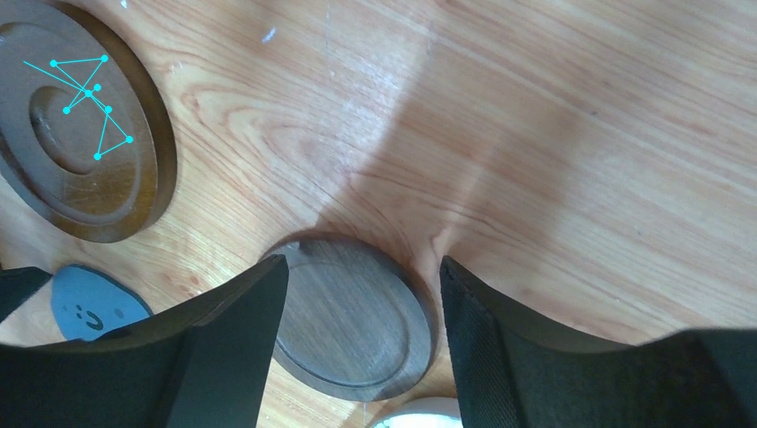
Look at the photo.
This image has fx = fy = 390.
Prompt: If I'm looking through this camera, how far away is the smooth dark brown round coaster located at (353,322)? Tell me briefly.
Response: 17.6 cm.

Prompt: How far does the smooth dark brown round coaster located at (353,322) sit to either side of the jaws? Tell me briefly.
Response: My estimate is 0.4 cm left.

